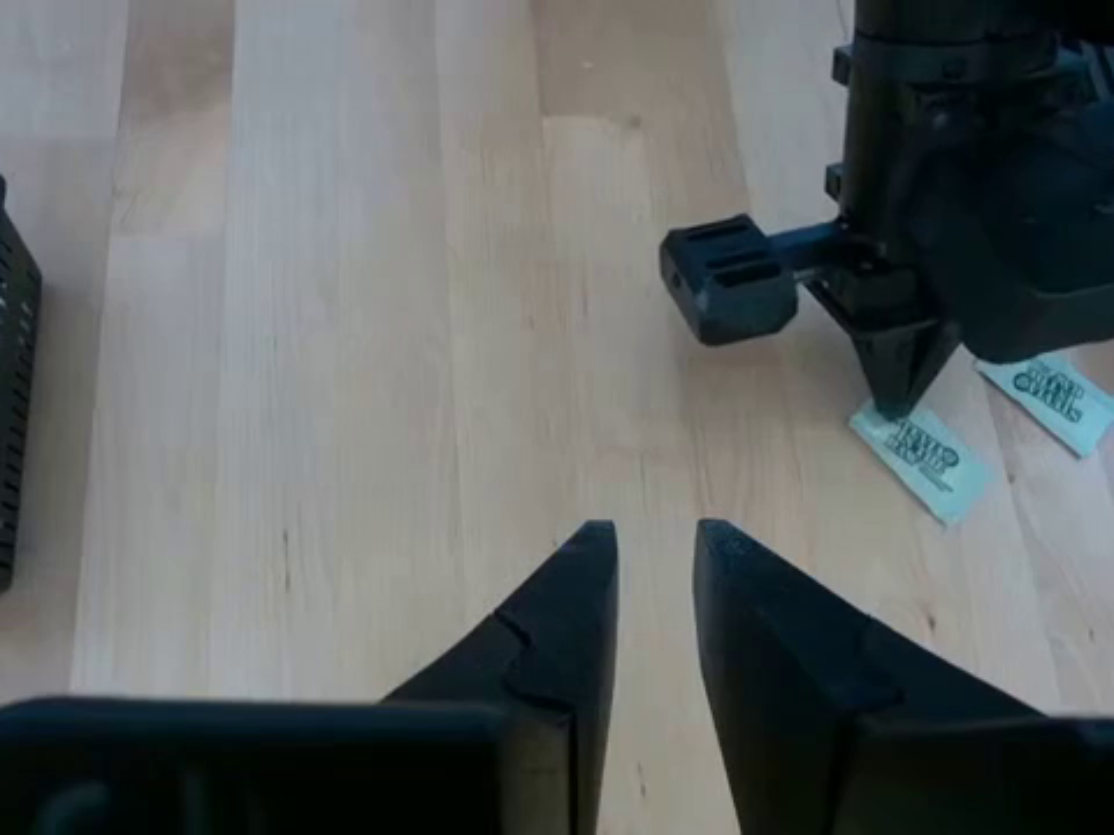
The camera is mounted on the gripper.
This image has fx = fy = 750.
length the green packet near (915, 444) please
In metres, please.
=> About 0.048 m.
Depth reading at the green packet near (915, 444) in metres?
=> Close to 0.321 m.
